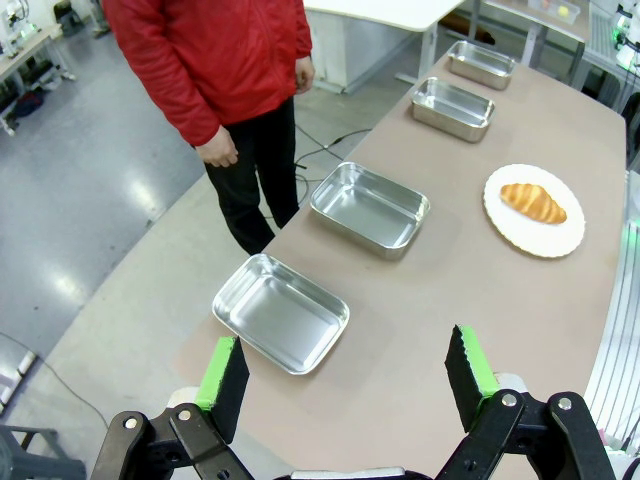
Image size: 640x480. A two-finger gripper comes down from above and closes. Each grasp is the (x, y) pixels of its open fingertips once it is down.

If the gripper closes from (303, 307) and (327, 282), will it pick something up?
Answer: Yes

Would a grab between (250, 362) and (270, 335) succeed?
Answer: Yes

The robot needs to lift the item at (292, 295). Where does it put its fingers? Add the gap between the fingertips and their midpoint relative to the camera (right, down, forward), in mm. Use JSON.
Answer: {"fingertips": [[282, 314], [318, 279]], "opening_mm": 79, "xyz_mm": [-30, 78, 548]}

